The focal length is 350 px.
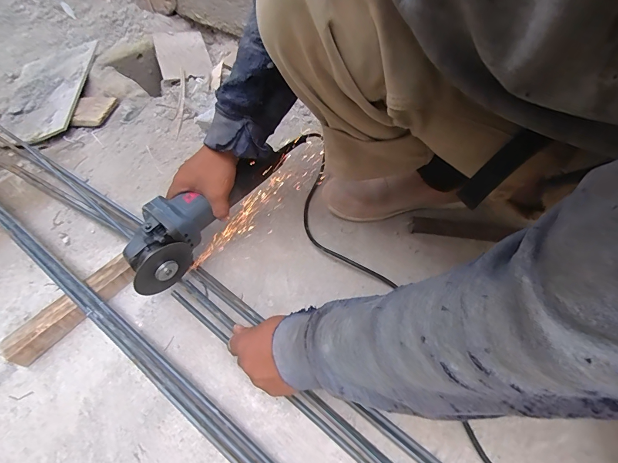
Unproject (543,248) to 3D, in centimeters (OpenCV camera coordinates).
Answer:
(12.1, 0.9, 17.6)

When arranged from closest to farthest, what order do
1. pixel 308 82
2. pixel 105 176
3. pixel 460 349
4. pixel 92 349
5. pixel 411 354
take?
1. pixel 460 349
2. pixel 411 354
3. pixel 308 82
4. pixel 92 349
5. pixel 105 176

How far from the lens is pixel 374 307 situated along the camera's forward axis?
275 mm

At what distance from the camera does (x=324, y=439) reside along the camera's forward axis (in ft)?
1.265

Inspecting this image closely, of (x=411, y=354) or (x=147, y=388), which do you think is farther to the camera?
(x=147, y=388)

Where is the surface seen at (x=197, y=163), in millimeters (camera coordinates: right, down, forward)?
(-151, -93, 470)

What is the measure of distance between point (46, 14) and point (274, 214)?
1.301m

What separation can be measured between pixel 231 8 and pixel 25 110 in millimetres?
546

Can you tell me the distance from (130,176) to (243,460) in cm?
54.0

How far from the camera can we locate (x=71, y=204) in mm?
620

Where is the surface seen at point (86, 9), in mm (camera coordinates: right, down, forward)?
(-773, -774, 1206)

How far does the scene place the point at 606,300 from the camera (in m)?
0.137

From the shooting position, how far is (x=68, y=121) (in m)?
0.762

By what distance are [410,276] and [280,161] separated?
26.6 cm

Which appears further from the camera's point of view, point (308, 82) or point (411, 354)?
point (308, 82)

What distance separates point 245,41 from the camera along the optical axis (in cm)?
41.2

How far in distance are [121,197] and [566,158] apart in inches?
26.31

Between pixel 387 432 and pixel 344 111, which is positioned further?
pixel 387 432

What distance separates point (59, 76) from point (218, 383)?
0.854 m

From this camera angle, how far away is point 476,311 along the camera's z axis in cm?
18.6

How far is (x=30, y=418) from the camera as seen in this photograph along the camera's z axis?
0.417 m

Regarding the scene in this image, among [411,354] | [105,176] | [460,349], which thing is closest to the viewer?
[460,349]

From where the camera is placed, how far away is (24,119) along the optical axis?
78.4 centimetres
